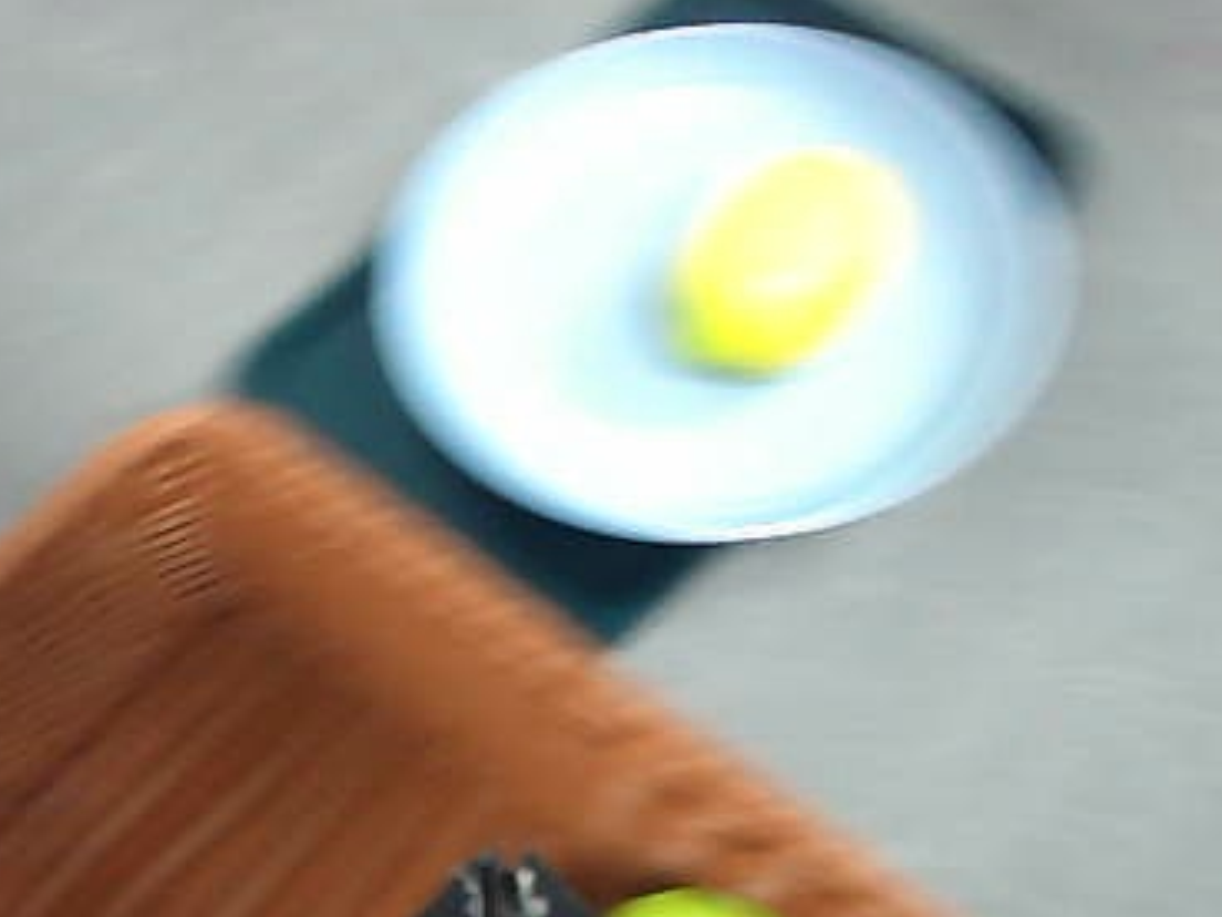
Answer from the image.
the yellow-green fruit at [778, 267] maximum length (millimeters) = 80
the yellow-green fruit at [778, 267] to the brown wicker basket at [84, 848] dist (millimeters) = 262
the yellow-green fruit at [778, 267] grip opening (millimeters) = 55
